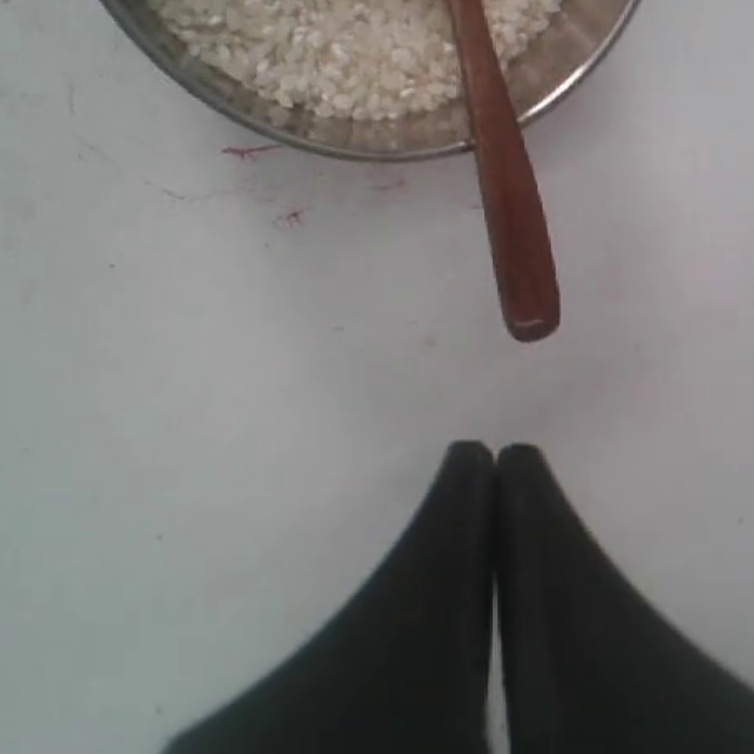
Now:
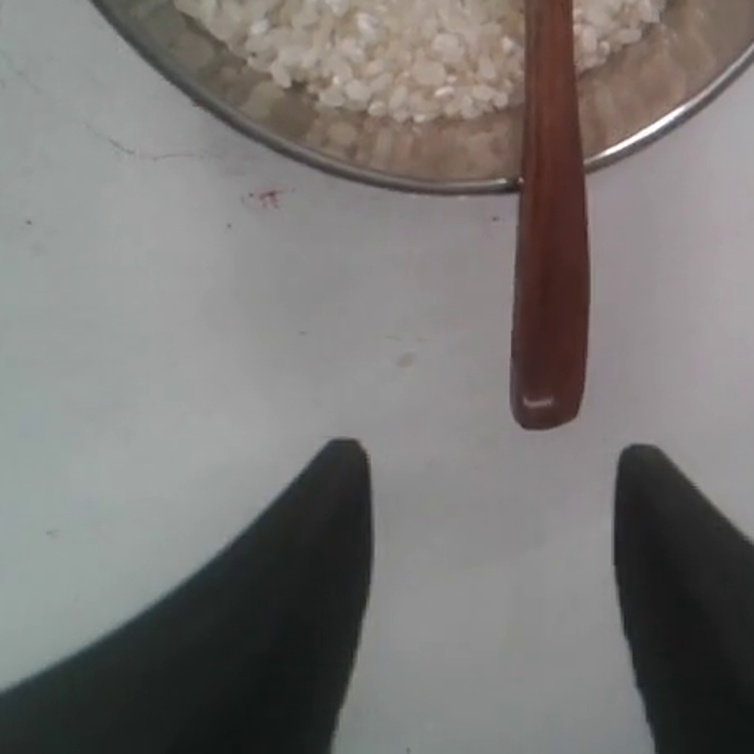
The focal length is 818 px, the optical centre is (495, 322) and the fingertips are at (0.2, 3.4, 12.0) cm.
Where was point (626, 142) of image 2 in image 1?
[552, 95]
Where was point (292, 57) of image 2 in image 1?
[290, 84]
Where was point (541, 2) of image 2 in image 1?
[458, 2]
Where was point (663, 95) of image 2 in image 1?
[573, 60]
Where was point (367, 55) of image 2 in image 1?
[344, 74]
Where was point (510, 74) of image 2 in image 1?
[454, 70]
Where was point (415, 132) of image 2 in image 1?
[391, 128]
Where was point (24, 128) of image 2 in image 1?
[99, 190]
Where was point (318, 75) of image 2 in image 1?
[311, 95]
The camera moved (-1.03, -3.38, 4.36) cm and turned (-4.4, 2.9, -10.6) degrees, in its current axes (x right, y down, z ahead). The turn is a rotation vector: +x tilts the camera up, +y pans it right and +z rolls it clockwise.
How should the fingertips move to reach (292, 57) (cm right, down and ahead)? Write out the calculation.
Match in image 1: (290, 84)
Lens distortion: small
Corrected for the turn = (290, 84) rotated by (4.4, -2.9, 10.6) degrees = (295, -29)
Shift in y = -29 − 57 = -86 px
Pixels from centre = -29 − 322 = -351 px
Depth = (focal length × move down − pixels from centre × move ahead) ÷ shift = (818 × (-3.38) − (-351) × 4.36) ÷ (-86) = (-2764.84 − (-1530.36)) ÷ (-86) = -1234.48 ÷ (-86) = 14.4 cm
Right of the camera = (x − centre x) × depth ÷ focal length = (292 − 495) × 14.4 ÷ 818 = -3.6 cm
Down from the camera = (y − centre y) × depth ÷ focal length = (57 − 322) × 14.4 ÷ 818 = -4.7 cm
From the fingertips = (right, down, depth) − fingertips = (-3.6, -4.7, 14.4) − (0.2, 3.4, 12.0) = (-3.8, -8.1, 2.4) cm
If I closed now, would that point be between the fingertips? no
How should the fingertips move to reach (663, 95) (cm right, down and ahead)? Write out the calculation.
Match in image 1: (573, 60)
Lens distortion: small
Corrected for the turn = (573, 60) rotated by (4.4, -2.9, 10.6) degrees = (587, 6)
Shift in y = 6 − 95 = -89 px
Pixels from centre = 6 − 322 = -316 px
Depth = (focal length × move down − pixels from centre × move ahead) ÷ shift = (818 × (-3.38) − (-316) × 4.36) ÷ (-89) = (-2764.84 − (-1377.76)) ÷ (-89) = -1387.08 ÷ (-89) = 15.6 cm
Right of the camera = (x − centre x) × depth ÷ focal length = (663 − 495) × 15.6 ÷ 818 = 3.2 cm
Down from the camera = (y − centre y) × depth ÷ focal length = (95 − 322) × 15.6 ÷ 818 = -4.3 cm
From the fingertips = (right, down, depth) − fingertips = (3.2, -4.3, 15.6) − (0.2, 3.4, 12.0) = (3.0, -7.7, 3.6) cm
If I closed now, would that point be between the fingertips? no
